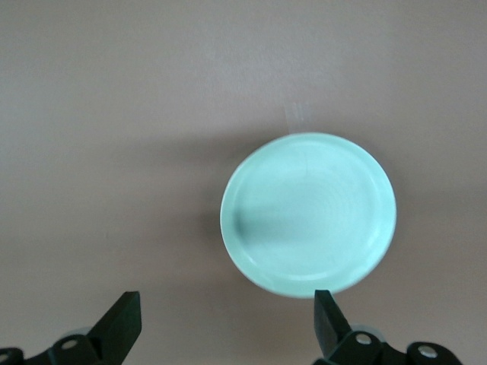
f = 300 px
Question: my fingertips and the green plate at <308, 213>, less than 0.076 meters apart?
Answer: Nope.

